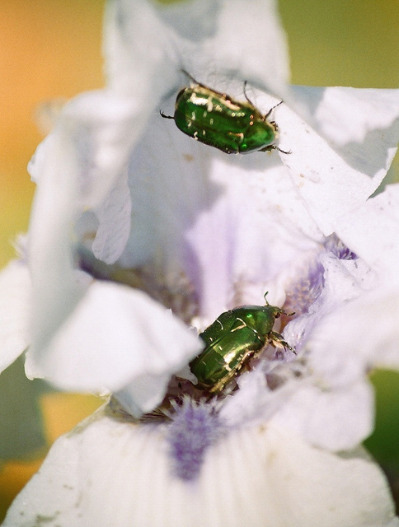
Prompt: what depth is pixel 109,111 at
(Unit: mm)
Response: It's roughly 130 mm from the lens.

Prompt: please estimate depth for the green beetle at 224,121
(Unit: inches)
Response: Around 6.0 in.

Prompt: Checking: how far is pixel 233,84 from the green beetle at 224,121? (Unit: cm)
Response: ~0.6 cm

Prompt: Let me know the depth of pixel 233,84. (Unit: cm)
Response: It's 15.1 cm away.

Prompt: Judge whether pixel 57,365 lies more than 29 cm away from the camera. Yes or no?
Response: No

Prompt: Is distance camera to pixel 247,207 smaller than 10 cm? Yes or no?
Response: No

